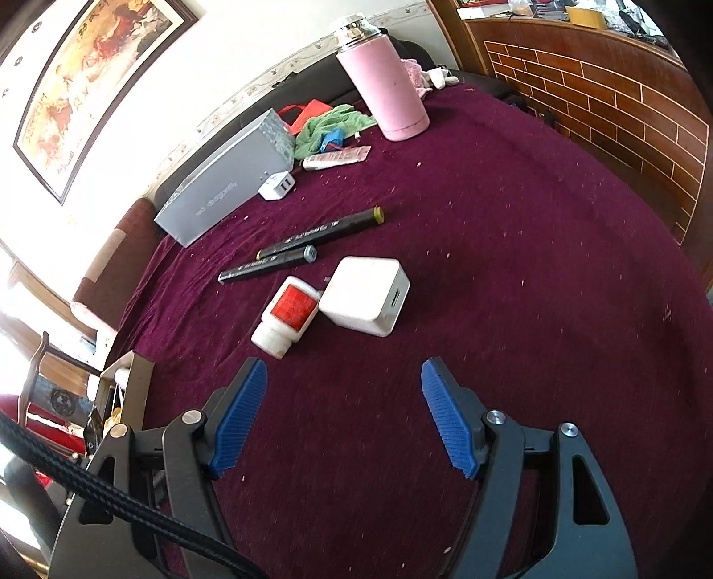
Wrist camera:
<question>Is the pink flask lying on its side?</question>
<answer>No, the pink flask is standing upright.</answer>
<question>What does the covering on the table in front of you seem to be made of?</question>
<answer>Soft, velvety fabric</answer>
<question>Please tell me the depth of the white square charger block at column 363, row 294 as seen from the camera. Tell me briefly.</question>
<answer>6.9 in.</answer>
<question>Report the depth difference of the spot at pixel column 334, row 104 with respect to the spot at pixel column 335, row 394. Tell me briefly.</question>
<answer>Approximately 38.6 in.</answer>
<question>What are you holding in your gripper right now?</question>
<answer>Nothing; the gripper is open and empty.</answer>
